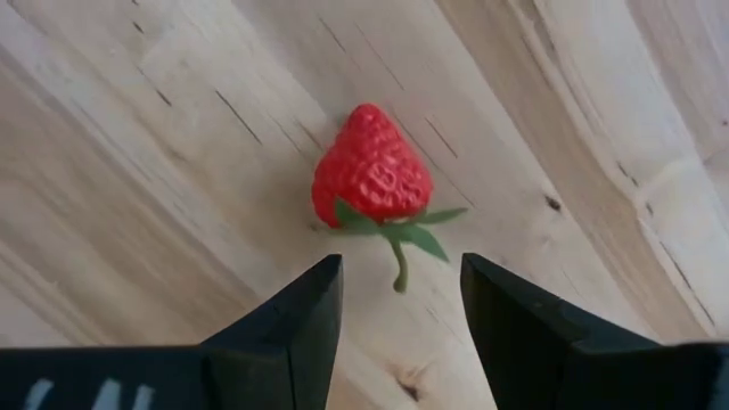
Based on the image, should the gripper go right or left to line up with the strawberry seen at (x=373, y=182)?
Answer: left
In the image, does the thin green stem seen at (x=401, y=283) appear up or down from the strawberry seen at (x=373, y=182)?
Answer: down
